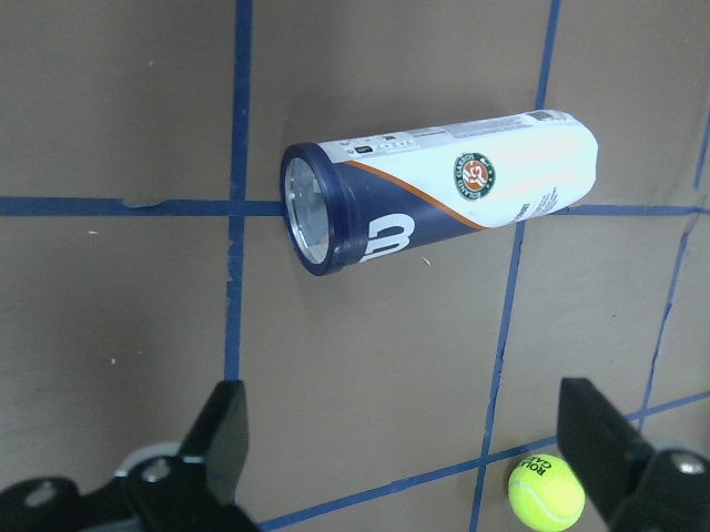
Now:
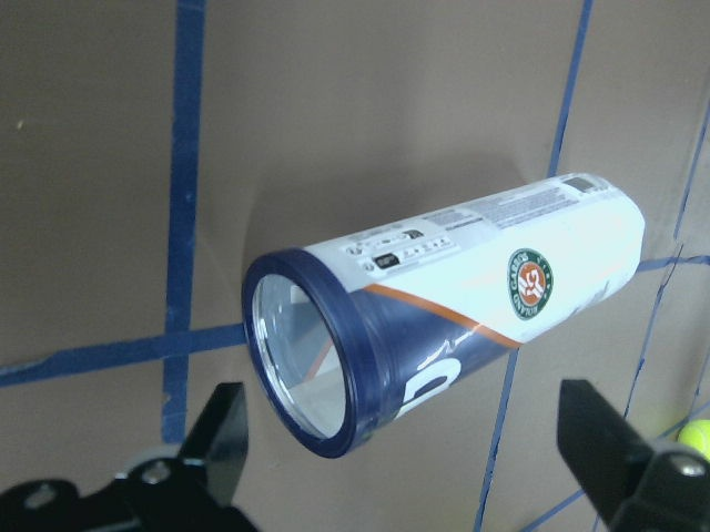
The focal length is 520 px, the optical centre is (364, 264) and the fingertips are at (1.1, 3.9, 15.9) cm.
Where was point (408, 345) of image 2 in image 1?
[371, 199]
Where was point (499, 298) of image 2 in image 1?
[446, 181]
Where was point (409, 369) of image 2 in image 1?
[372, 215]
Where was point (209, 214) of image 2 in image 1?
[258, 125]
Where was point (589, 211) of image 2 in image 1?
[539, 133]
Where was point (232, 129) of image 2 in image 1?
[272, 70]
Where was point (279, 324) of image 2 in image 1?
[303, 196]
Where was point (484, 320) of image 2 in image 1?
[433, 194]
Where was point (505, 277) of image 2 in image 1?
[452, 168]
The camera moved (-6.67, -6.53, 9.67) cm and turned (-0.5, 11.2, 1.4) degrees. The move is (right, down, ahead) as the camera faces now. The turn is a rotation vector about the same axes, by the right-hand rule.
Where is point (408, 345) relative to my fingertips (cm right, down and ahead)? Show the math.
Match in image 1: (371, 199)
Lens distortion: small
With the camera's turn undone = (371, 199) rotated by (0.5, -11.2, -1.4) degrees = (267, 194)
Parallax in y = 194 − 345 = -151 px
Pixels from centre = 194 − 264 = -70 px
Depth = (focal length × move down − pixels from centre × move ahead) ÷ parallax = (520 × (-6.53) − (-70) × 9.67) ÷ (-151) = (-3395.6 − (-676.9)) ÷ (-151) = -2718.7 ÷ (-151) = 18.0 cm
Right of the camera = (x − centre x) × depth ÷ focal length = (408 − 364) × 18.0 ÷ 520 = 1.5 cm
Down from the camera = (y − centre y) × depth ÷ focal length = (345 − 264) × 18.0 ÷ 520 = 2.8 cm
From the fingertips = (right, down, depth) − fingertips = (1.5, 2.8, 18.0) − (1.1, 3.9, 15.9) = (0.4, -1.1, 2.1) cm
If I closed now, would that point be between the fingertips? no
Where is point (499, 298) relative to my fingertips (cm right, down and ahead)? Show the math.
Match in image 1: (446, 181)
Lens distortion: small
With the camera's turn undone = (446, 181) rotated by (0.5, -11.2, -1.4) degrees = (342, 177)
Parallax in x = 342 − 499 = -157 px
Pixels from centre = 342 − 364 = -22 px
Depth = (focal length × move right − pixels from centre × move ahead) ÷ parallax = (520 × (-6.67) − (-22) × 9.67) ÷ (-157) = (-3468.4 − (-212.74)) ÷ (-157) = -3255.66 ÷ (-157) = 20.7 cm
Right of the camera = (x − centre x) × depth ÷ focal length = (499 − 364) × 20.7 ÷ 520 = 5.4 cm
Down from the camera = (y − centre y) × depth ÷ focal length = (298 − 264) × 20.7 ÷ 520 = 1.4 cm
From the fingertips = (right, down, depth) − fingertips = (5.4, 1.4, 20.7) − (1.1, 3.9, 15.9) = (4.3, -2.5, 4.8) cm
If I closed now, would that point be between the fingertips? no
